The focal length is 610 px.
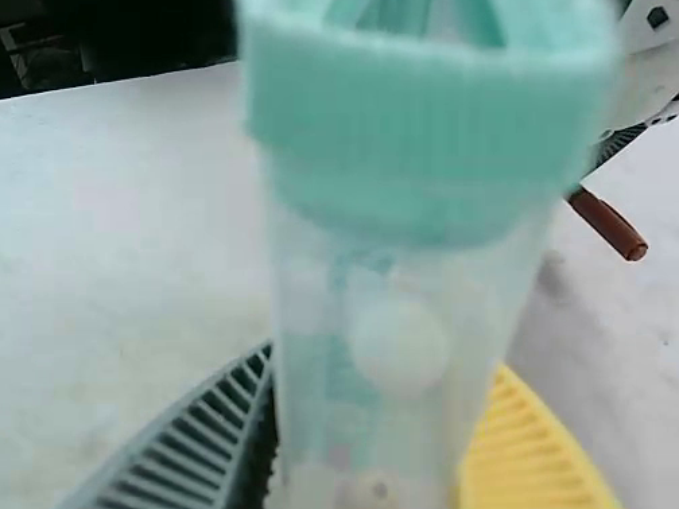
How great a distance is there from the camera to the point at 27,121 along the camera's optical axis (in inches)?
16.98

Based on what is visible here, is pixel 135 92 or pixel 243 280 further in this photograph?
pixel 135 92

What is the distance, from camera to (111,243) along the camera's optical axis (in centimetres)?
34.1

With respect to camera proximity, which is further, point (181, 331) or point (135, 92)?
point (135, 92)

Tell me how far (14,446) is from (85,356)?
48 millimetres

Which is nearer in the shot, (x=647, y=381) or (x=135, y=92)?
(x=647, y=381)

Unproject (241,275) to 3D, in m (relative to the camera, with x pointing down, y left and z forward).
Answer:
(0.011, 0.051, 0.317)

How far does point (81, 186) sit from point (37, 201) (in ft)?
0.088

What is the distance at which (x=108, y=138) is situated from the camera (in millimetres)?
410

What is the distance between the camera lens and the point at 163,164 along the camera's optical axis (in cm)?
38.7

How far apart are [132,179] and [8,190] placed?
78 millimetres

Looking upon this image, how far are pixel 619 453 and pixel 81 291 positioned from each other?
0.262 m

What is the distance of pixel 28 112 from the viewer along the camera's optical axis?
0.439 m

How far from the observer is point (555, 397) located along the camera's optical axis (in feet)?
0.845

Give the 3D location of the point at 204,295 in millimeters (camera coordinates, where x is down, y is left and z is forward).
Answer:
(21, 69, 310)

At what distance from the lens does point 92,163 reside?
0.393 metres

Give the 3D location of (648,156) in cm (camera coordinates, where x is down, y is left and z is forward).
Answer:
(-5.8, -18.3, 36.2)

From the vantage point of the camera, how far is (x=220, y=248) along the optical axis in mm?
332

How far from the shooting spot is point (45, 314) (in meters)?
0.308
